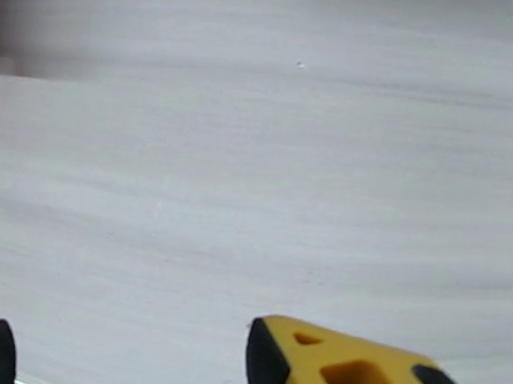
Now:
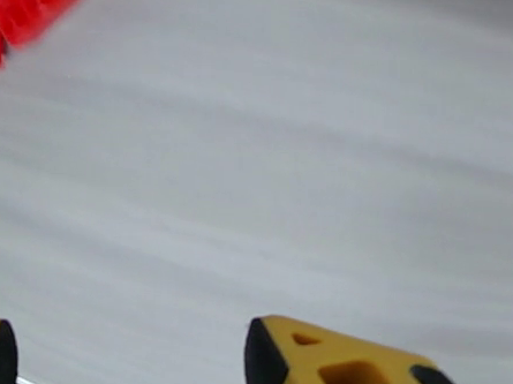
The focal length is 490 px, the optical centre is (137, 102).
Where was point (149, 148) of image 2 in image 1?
[46, 104]
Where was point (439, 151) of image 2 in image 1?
[316, 69]
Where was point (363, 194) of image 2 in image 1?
[246, 123]
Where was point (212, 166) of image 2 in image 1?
[100, 113]
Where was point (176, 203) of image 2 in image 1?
[76, 155]
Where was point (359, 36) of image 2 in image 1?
out of view
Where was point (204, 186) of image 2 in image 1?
[97, 134]
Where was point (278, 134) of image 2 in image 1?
[152, 73]
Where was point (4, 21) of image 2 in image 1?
out of view
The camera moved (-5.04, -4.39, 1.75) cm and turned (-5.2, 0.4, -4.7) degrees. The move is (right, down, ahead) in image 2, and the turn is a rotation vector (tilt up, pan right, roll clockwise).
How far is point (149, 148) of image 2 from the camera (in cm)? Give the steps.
Same point in image 1: (46, 104)
Lens distortion: small
With the camera's turn undone = (46, 104) rotated by (5.2, -0.4, 4.7) degrees = (44, 52)
Parallax in x = 44 - 149 = -105 px
Pixels from centre = 44 - 137 = -93 px
Depth = (focal length · move right - pixels from centre · move ahead) / parallax = (490 · (-5.04) - (-93) · 1.75) / (-105) = (-2469.6 - (-162.75)) / (-105) = -2306.85 / (-105) = 22.0 cm
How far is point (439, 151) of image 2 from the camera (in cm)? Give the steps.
Same point in image 1: (316, 69)
Lens distortion: too large to triangulate
Depth by eye ≈ 16.7 cm
